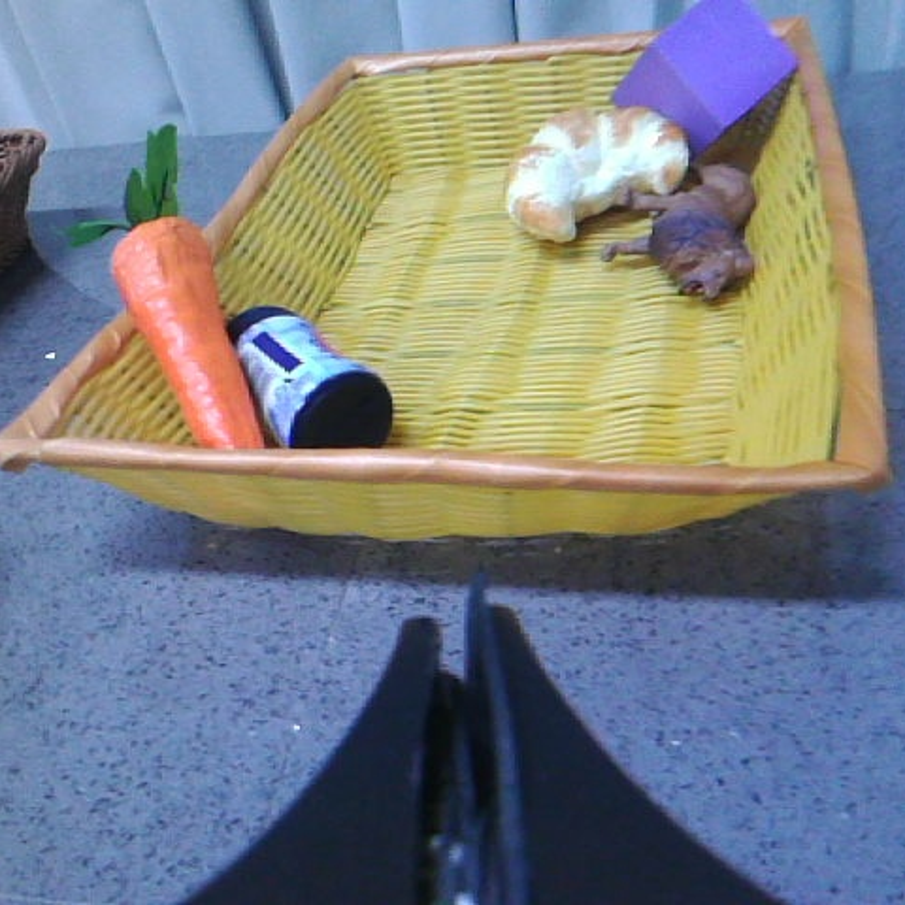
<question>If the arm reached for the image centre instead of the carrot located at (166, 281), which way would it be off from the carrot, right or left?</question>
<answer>right</answer>
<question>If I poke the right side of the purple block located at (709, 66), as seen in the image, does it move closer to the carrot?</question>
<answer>yes</answer>
